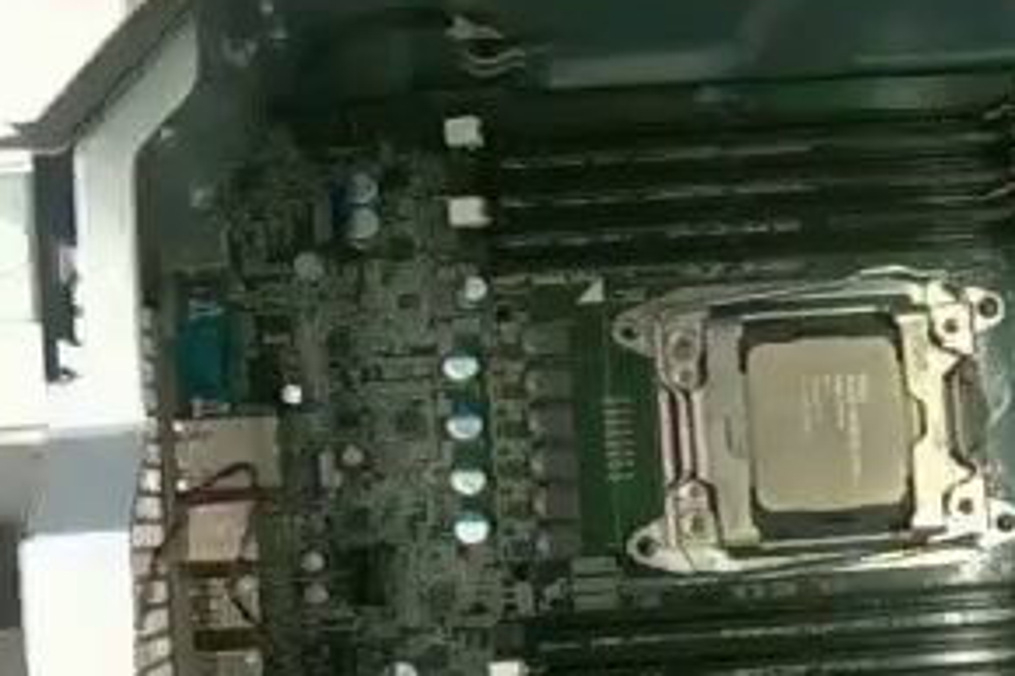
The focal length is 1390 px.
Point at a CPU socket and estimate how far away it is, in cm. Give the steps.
Location: (817, 404)
Opposite edges: (660, 437), (981, 410)
Size in the image = √((981 - 660)² + (437 - 410)²) = 322 px
True size ≈ 8.4 cm
Distance = focal length · true size / size in the image = 1390 · 8.4 / 322 = 36.3 cm
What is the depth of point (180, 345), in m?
0.35
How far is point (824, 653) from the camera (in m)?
0.36
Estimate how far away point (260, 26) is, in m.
0.29
